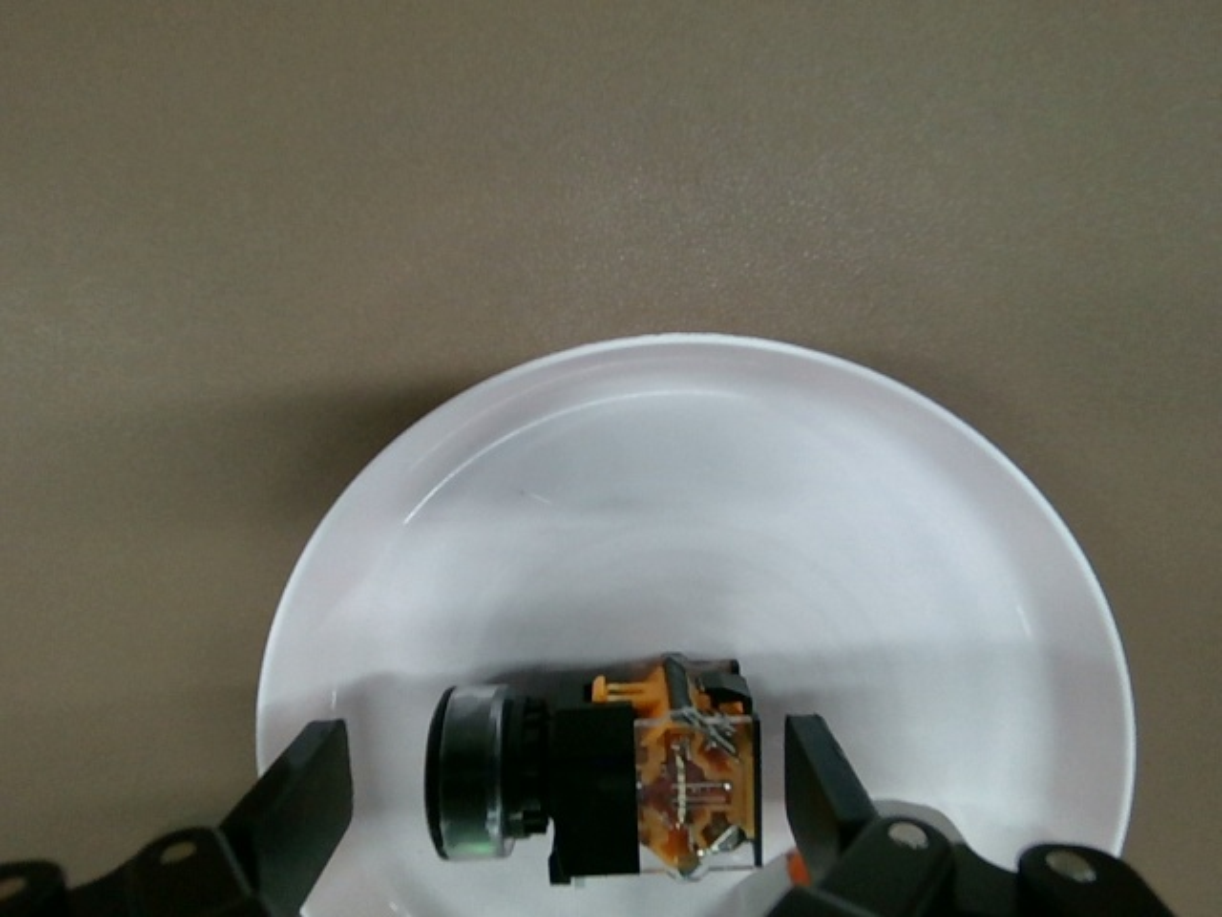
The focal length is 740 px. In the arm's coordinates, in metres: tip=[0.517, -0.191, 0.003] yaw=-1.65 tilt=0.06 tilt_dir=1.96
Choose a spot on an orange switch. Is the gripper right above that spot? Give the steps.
Orange switch: at (596, 780)
Going straight down, the gripper lands at: (566, 730)
Error right in the image ≈ 0.008 m
Error up in the image ≈ -0.002 m
Image right, in the arm's axes = (cos(yaw), sin(yaw)) = (cos(-1.65), sin(-1.65)) = (-0.079, -0.997)
Image up, in the arm's axes = (-sin(yaw), cos(yaw)) = (0.997, -0.079)
Move = error right × image right + error up × image up = 0.008 × (-0.079, -0.997) + (-0.002) × (0.997, -0.079) = (-0.003, -0.008) m
New position = tip + move = (0.517, -0.191) + (-0.003, -0.008) = (0.514, -0.199) m
Length of the move = √((-0.003)² + (-0.008)²) = 0.009 m
Lined up (within 0.02 m)? 0.009 < 0.02, so yes
